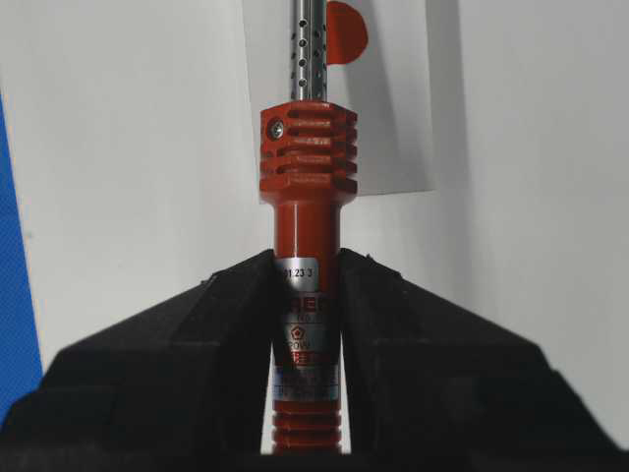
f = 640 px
**Question:** What's the distance from my viewpoint to the soldering iron near x=308, y=157?
A: 8.0 centimetres B: 14.7 centimetres C: 4.4 centimetres
**Answer:** B

**Question:** How far away does the surface at x=627, y=33 sit from the point where this was shot?
A: 21.0 centimetres B: 9.6 centimetres
**Answer:** A

**Question:** the surface at x=605, y=96 further than 30 centimetres from cam
A: No B: Yes
**Answer:** A

**Question:** Tell me if the surface at x=492, y=354 is farther away than the surface at x=40, y=82.
A: Yes B: No
**Answer:** B

**Question:** What's the camera depth reading for the surface at x=134, y=227?
A: 22.0 centimetres B: 42.9 centimetres C: 11.3 centimetres
**Answer:** A

**Question:** Range to the surface at x=139, y=135?
A: 69.3 centimetres B: 124.2 centimetres C: 38.7 centimetres D: 21.6 centimetres
**Answer:** D

**Question:** What's the z-distance of the surface at x=202, y=316 from the camera?
A: 5.4 centimetres B: 32.2 centimetres C: 9.8 centimetres D: 17.7 centimetres
**Answer:** C

**Question:** What's the distance between the surface at x=492, y=354 and the soldering iron near x=308, y=157?
A: 1.2 centimetres B: 2.3 centimetres C: 4.2 centimetres D: 7.9 centimetres
**Answer:** D

